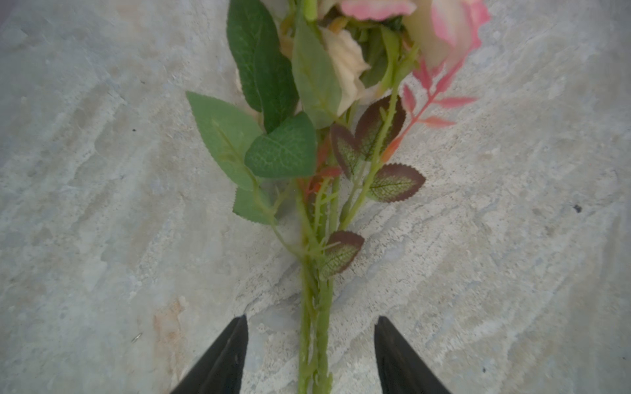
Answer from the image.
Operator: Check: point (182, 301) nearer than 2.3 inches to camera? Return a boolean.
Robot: False
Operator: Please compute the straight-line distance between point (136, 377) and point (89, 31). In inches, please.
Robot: 8.5 inches.
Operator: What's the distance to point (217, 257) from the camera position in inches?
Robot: 5.3 inches.
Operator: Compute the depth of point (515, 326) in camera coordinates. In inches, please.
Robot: 5.3 inches.
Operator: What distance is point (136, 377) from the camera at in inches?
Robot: 4.9 inches.
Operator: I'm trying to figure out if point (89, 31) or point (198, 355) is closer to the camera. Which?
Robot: Point (198, 355).
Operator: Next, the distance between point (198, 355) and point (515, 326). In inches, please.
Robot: 7.5 inches.
